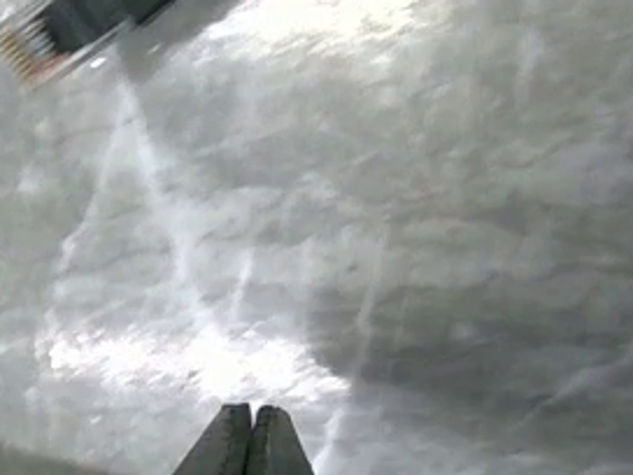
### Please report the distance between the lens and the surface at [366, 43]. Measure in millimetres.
The depth of the surface at [366, 43] is 151mm.

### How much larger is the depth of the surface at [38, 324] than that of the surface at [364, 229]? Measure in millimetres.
Subtracting the depth of the surface at [364, 229] from that of the surface at [38, 324] gives 24mm.

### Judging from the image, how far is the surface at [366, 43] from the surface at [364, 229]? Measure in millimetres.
distance from the surface at [366, 43] to the surface at [364, 229] is roughly 31mm

